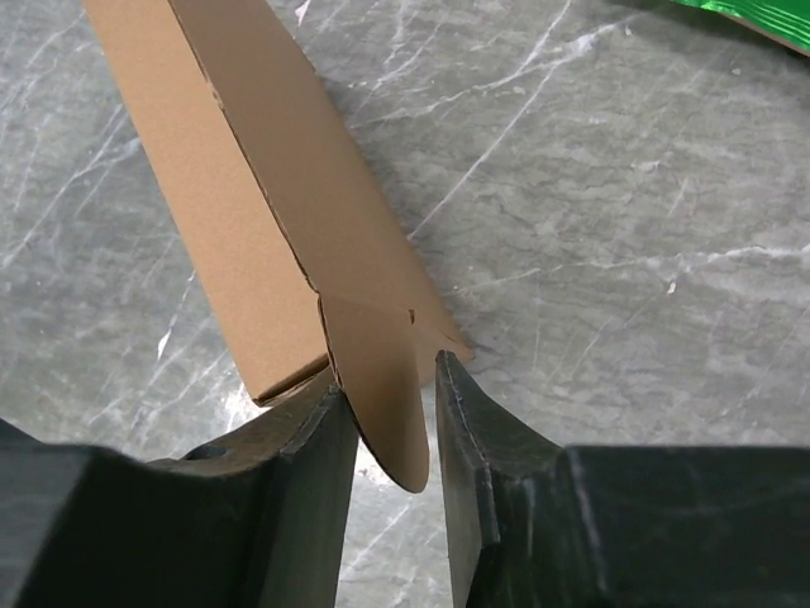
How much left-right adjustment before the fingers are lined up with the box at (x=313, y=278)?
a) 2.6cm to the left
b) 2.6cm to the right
a
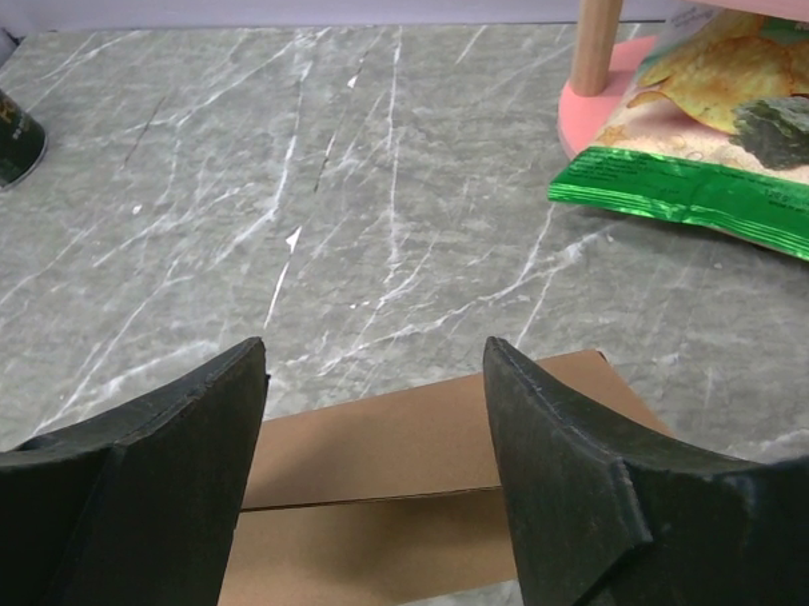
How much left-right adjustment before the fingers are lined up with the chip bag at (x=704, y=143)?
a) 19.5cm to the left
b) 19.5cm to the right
b
